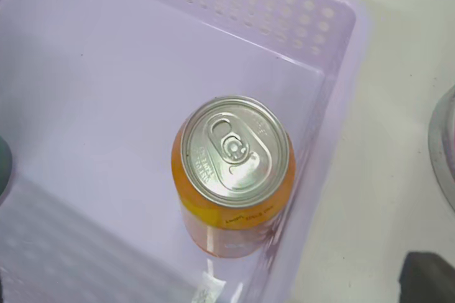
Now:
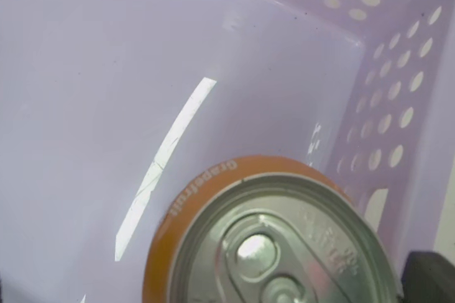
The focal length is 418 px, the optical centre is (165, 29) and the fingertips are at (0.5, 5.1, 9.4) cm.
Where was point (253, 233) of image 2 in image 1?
[220, 121]
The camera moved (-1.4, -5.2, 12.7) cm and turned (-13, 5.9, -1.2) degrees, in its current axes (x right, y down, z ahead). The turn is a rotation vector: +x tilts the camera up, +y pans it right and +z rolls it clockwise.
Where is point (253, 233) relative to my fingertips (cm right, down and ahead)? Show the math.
Same point in image 1: (220, 121)
Lens distortion: small
Without the rotation = (220, 121) rotated by (13, -5.9, 1.2) degrees = (175, 25)
Shift in y = 25 - 233 = -208 px
Pixels from centre = 25 - 29 = -4 px
Depth = (focal length × move down - pixels from centre × move ahead) / shift = (418 × (-5.2) - (-4) × 12.7) / (-208) = (-2173.6 - (-50.8)) / (-208) = -2122.8 / (-208) = 10.2 cm
Right of the camera ≈ 2.1 cm
Down from the camera ≈ 4.6 cm
From the fingertips = (right, down, depth) - fingertips = (2.1, 4.6, 10.2) - (0.5, 5.1, 9.4) = (1.6, -0.5, 0.8) cm
Between the fingers? maybe
